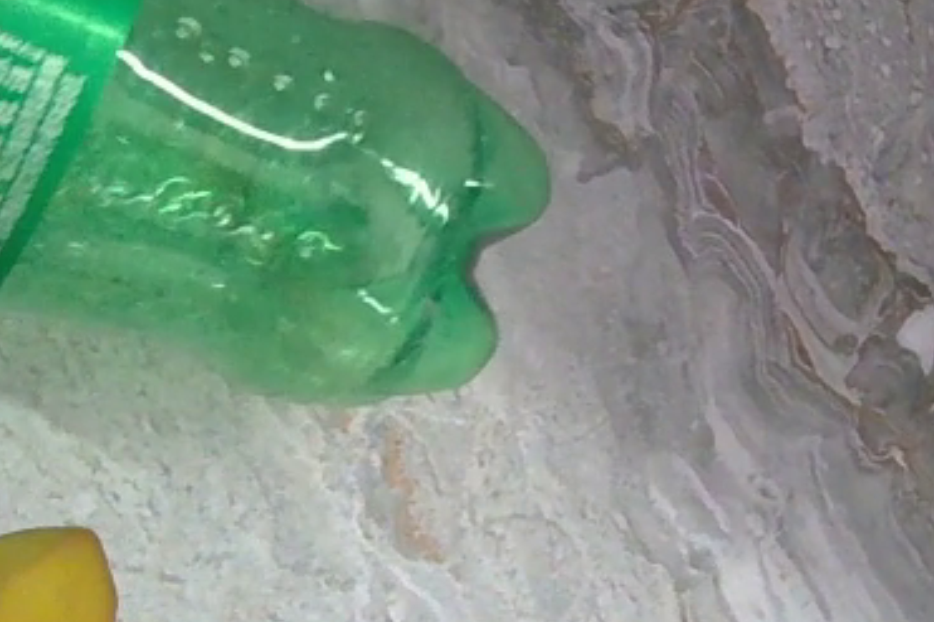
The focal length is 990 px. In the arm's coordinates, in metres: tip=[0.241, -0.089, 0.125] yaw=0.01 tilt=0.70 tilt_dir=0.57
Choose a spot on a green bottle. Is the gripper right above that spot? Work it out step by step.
Green bottle: pixel (142, 84)
Going straight down, the gripper lands at: (241, 349)
Error right in the image ≈ -0.028 m
Error up in the image ≈ 0.047 m
Image right, in the arm's axes = (cos(yaw), sin(yaw)) = (cos(0.01), sin(0.01)) = (1.000, 0.010)
Image up, in the arm's axes = (-sin(yaw), cos(yaw)) = (-0.010, 1.000)
Move = error right × image right + error up × image up = -0.028 × (1.000, 0.010) + 0.047 × (-0.010, 1.000) = (-0.028, 0.047) m
Target = tip + move = (0.241, -0.089) + (-0.028, 0.047) = (0.213, -0.042) m
Length of the move = √((-0.028)² + 0.047²) = 0.055 m
Lined up (within 0.02 m)? 0.055 ≥ 0.02, so no
